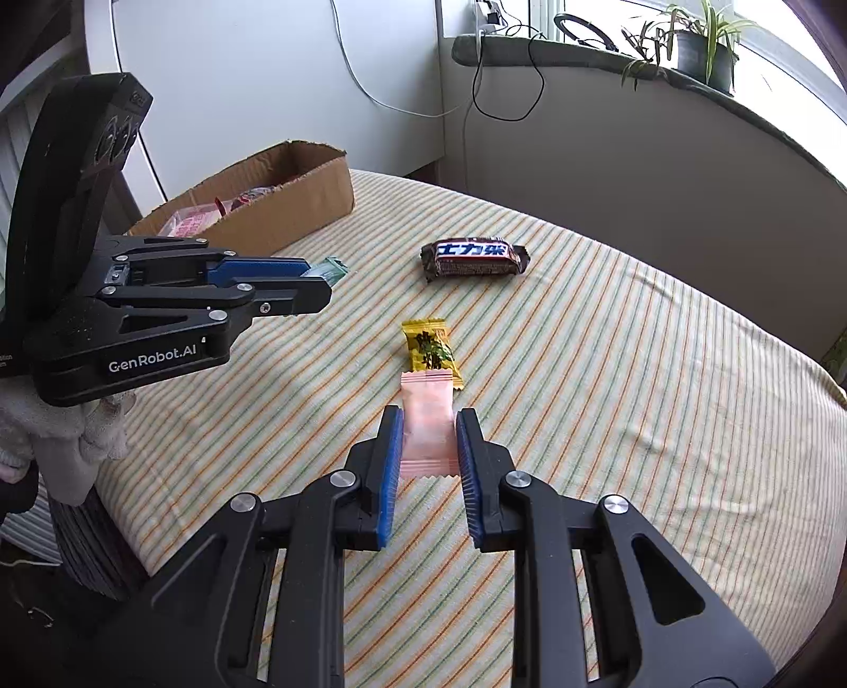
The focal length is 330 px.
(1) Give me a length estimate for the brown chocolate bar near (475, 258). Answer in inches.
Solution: Roughly 3.2 in.
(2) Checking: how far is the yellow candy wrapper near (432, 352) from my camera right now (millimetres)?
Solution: 185 mm from the camera.
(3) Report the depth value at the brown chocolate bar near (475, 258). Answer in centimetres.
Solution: Looks like 22.1 cm.
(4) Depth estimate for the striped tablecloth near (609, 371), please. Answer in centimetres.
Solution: 17.5 cm or so.
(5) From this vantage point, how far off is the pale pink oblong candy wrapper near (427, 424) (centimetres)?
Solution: It's about 12.1 cm away.
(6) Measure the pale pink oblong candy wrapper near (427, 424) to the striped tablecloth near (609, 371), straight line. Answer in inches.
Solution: Looks like 4.9 in.
